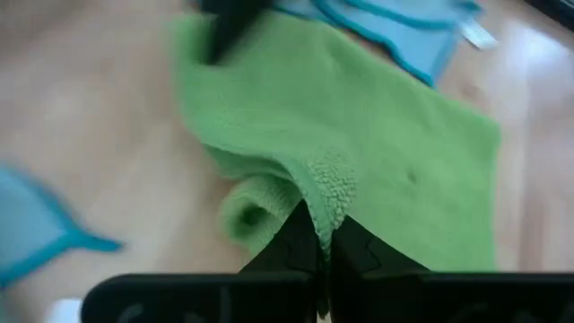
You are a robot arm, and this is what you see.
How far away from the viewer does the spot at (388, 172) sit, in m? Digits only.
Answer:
0.212
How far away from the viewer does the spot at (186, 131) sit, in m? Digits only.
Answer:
0.192
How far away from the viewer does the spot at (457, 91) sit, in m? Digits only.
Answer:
0.279
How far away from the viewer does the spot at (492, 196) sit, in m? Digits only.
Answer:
0.243
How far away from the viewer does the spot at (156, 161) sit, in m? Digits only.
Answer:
0.180
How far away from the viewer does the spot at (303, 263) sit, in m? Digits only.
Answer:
0.061
